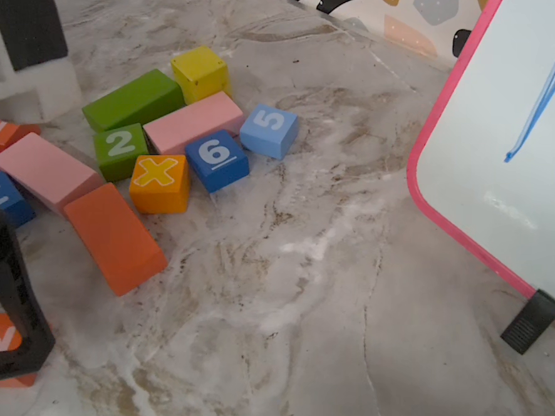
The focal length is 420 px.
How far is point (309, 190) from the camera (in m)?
0.268
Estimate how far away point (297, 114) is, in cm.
30.7
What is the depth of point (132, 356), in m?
0.205
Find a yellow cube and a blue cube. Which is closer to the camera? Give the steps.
Yellow cube: pixel (199, 68), depth ≈ 28.6 cm
Blue cube: pixel (215, 156), depth ≈ 26.0 cm
Depths: 26.0 < 28.6
Closer: blue cube
